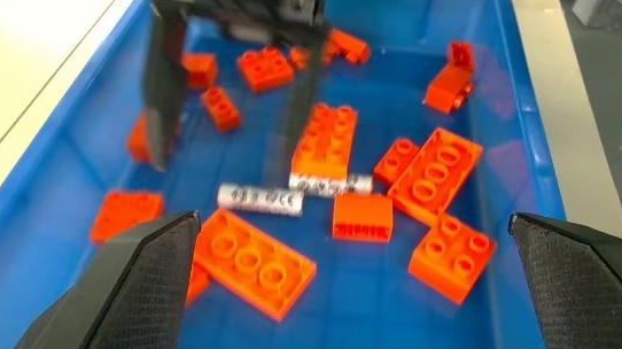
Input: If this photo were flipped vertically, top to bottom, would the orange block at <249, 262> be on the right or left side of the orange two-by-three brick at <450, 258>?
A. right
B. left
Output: B
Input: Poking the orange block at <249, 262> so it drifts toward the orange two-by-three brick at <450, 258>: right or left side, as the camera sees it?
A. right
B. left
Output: B
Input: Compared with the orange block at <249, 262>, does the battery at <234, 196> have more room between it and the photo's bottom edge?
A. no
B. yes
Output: B
